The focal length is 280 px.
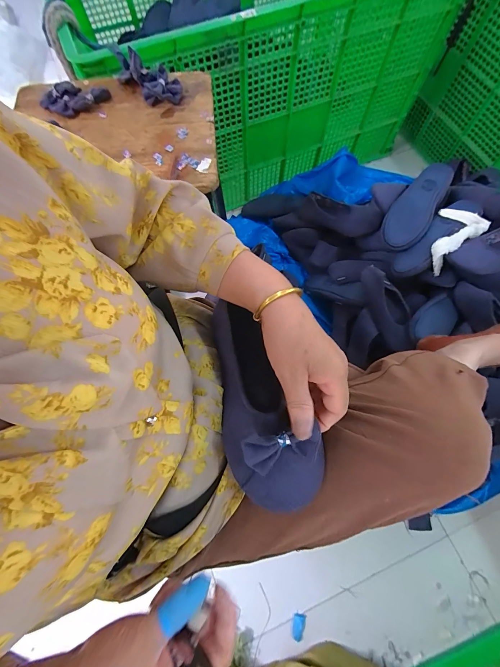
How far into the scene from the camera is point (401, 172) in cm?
114.1

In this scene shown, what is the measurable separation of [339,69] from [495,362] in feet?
2.847

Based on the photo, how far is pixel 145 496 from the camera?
23.9 centimetres

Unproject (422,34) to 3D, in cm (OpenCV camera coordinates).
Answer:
(48.4, -83.7, 79.5)

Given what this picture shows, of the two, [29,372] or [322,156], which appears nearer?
[29,372]

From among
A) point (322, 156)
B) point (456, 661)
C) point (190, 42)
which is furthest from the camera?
point (322, 156)

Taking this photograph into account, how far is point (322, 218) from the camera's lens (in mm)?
915

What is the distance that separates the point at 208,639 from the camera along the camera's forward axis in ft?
0.756

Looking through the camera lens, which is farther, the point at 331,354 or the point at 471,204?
the point at 471,204

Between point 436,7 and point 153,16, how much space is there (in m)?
0.914

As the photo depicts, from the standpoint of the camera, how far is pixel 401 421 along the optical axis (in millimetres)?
282

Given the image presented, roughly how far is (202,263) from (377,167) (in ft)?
3.945

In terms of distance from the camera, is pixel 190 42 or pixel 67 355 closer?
pixel 67 355

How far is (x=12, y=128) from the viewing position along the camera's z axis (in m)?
0.189

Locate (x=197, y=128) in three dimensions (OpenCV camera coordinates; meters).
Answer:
(-0.096, -0.375, 0.520)

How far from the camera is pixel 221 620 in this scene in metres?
0.233

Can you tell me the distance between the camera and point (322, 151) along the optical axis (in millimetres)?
1073

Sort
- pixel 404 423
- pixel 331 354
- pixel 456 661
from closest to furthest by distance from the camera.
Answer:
pixel 331 354
pixel 404 423
pixel 456 661

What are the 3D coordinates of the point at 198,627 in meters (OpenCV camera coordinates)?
(-0.043, 0.247, 0.238)

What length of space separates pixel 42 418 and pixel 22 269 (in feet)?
0.294

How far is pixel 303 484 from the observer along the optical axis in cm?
26.6

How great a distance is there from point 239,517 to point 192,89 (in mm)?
731

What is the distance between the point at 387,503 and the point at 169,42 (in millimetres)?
890
